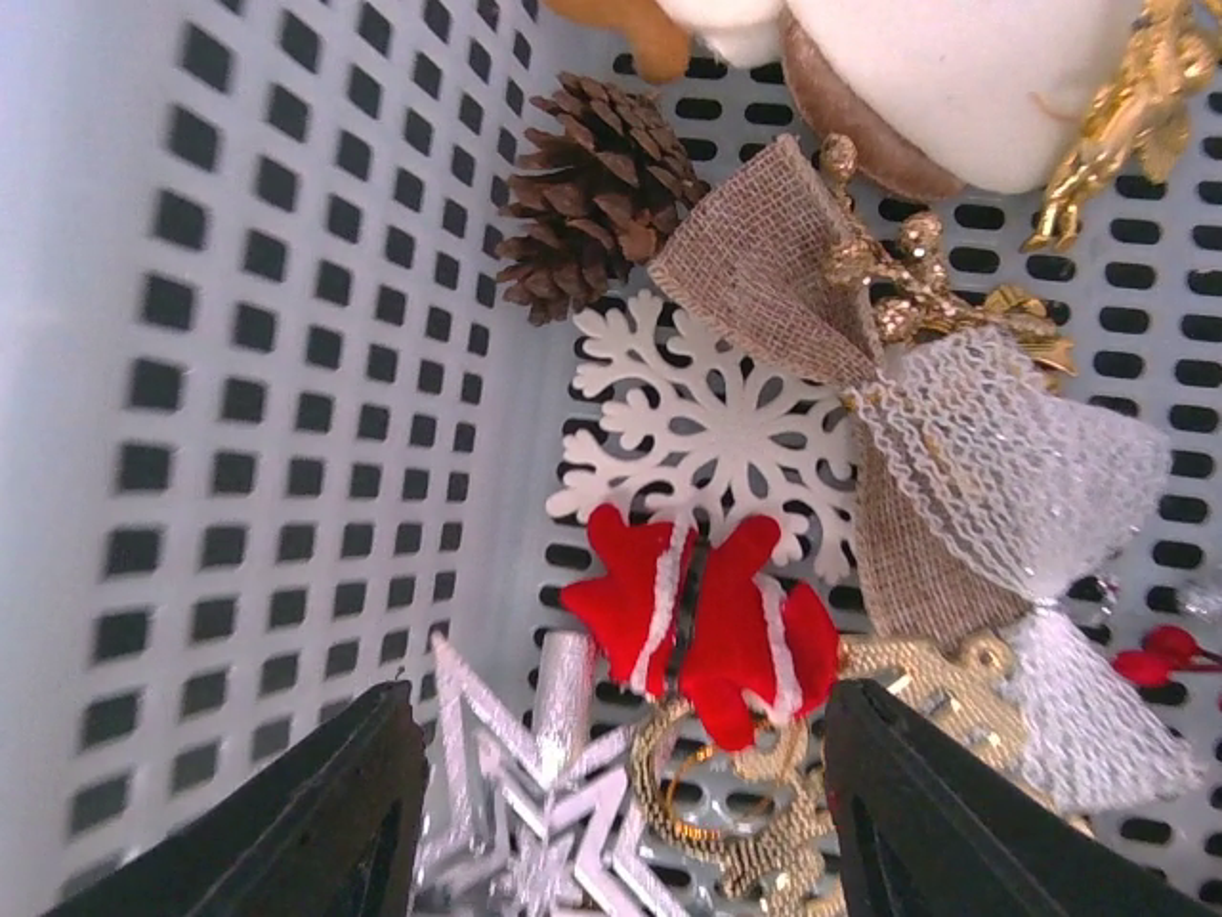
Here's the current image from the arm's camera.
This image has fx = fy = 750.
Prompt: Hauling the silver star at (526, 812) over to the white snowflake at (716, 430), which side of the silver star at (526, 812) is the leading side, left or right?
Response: right

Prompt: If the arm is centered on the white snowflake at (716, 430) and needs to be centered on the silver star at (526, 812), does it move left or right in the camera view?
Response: left

